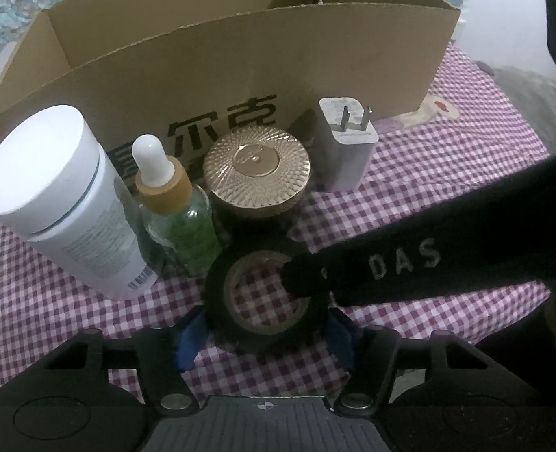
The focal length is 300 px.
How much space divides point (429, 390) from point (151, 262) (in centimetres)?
13.6

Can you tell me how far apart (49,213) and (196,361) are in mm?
102

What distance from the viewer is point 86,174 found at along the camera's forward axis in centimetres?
8.7

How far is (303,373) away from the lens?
143mm

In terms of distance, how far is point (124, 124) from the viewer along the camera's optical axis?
0.422 ft

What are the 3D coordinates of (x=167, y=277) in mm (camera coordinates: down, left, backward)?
(29, 62, -163)

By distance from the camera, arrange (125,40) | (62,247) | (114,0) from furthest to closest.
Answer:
(125,40), (114,0), (62,247)

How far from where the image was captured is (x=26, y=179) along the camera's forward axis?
7.4 centimetres

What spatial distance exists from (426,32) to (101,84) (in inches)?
7.84

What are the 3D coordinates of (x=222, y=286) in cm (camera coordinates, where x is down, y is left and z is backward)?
(3.0, 2.8, -15.0)

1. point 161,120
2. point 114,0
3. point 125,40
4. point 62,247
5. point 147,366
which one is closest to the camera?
point 147,366

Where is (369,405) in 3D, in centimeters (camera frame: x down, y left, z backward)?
(4.1, -2.1, -5.9)

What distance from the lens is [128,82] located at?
0.367 feet

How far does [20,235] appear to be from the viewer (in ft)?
0.268

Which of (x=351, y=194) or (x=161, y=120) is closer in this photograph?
(x=161, y=120)

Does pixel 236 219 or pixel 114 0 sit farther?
pixel 114 0

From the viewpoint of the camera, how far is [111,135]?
0.422 ft

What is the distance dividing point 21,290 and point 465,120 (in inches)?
15.81

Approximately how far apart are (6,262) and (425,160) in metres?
0.331

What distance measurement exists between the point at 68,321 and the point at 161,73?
14.9cm

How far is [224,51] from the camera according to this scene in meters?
0.124

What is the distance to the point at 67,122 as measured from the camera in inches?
3.33

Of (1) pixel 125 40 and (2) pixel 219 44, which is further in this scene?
(1) pixel 125 40
